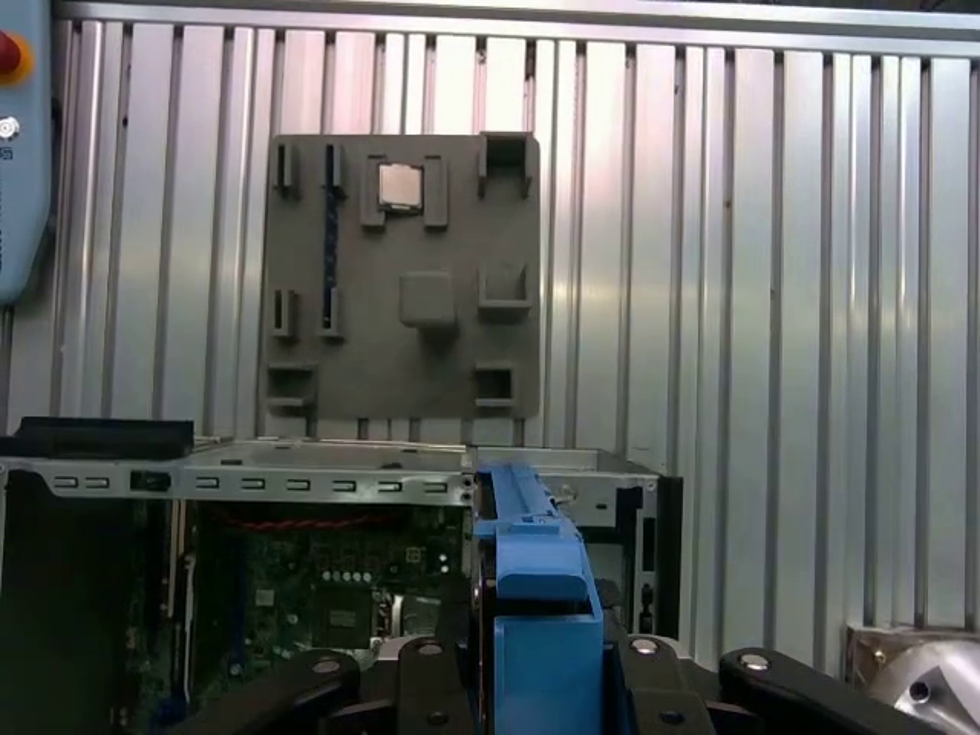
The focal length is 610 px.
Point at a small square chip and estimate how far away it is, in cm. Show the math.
Position in the image: (403, 186)
Opposite edges: (400, 164), (400, 210)
Apparent span = 210 - 164 = 46 px
Physical span ≈ 3.5 cm
Distance from the camera = focal length * physical span / apparent span = 610 * 3.5 / 46 = 46.4 cm
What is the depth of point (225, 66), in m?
0.479
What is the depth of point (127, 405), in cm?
46.5
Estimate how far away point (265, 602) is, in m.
0.443
